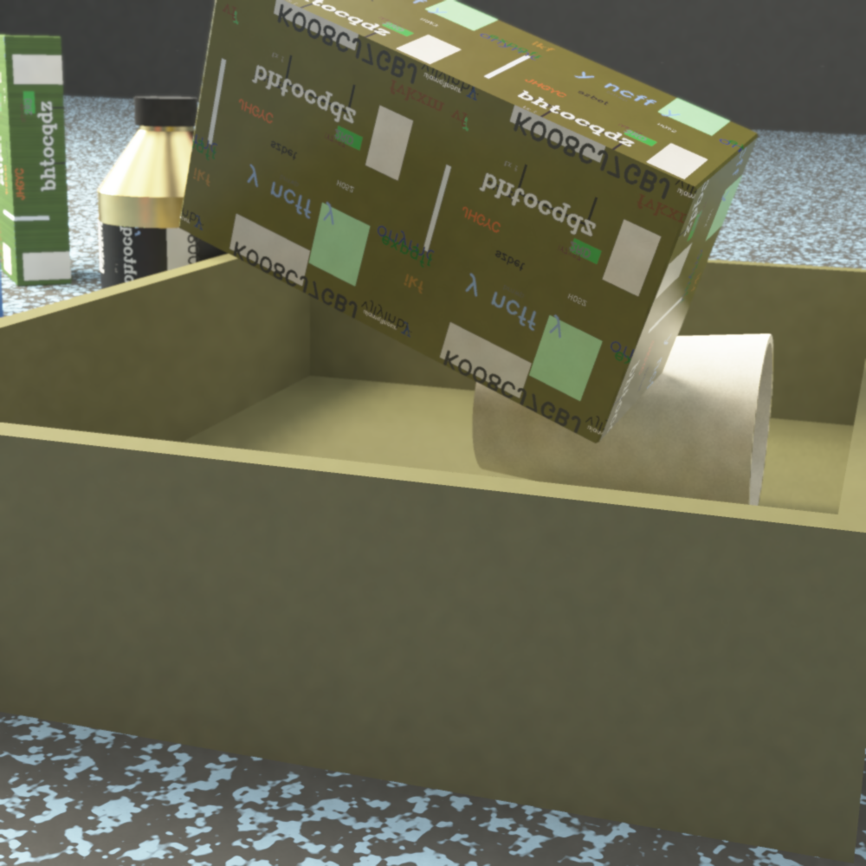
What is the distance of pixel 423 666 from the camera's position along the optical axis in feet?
1.103

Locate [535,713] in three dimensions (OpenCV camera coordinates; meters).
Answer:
(0.023, 0.064, 0.330)

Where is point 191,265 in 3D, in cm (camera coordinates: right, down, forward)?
(-10.6, -7.4, 63.8)

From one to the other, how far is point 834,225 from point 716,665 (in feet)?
4.193

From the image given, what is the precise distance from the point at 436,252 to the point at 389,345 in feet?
0.923

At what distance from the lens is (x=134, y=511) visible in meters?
0.351

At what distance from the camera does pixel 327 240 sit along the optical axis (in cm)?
47.9

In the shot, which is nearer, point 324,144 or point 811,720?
point 811,720

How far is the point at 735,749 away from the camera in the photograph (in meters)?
0.317

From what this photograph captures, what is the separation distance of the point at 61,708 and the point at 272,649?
64 millimetres

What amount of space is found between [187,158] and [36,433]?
350 millimetres

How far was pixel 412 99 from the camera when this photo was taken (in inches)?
17.38

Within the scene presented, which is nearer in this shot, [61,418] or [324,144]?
[324,144]

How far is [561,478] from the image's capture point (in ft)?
1.742

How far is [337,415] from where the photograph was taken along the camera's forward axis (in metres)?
0.678

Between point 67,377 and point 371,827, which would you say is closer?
point 371,827

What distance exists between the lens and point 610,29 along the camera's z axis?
3.590 metres
